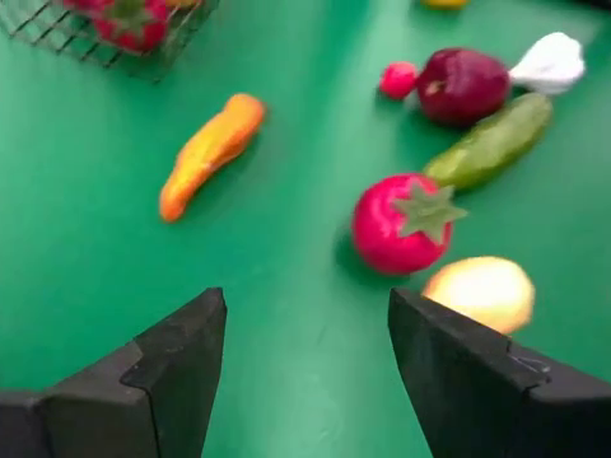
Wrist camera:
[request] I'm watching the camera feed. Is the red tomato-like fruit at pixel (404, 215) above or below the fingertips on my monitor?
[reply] above
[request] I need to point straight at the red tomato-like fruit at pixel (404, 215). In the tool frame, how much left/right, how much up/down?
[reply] 75 millimetres to the right, 25 millimetres down
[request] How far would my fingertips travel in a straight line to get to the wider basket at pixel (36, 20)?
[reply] around 448 millimetres
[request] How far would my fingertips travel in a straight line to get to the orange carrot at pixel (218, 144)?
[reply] around 230 millimetres
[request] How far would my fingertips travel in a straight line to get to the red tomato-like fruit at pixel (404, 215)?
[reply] around 177 millimetres
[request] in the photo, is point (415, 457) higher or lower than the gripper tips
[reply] lower
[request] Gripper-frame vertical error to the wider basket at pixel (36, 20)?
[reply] 115 millimetres up
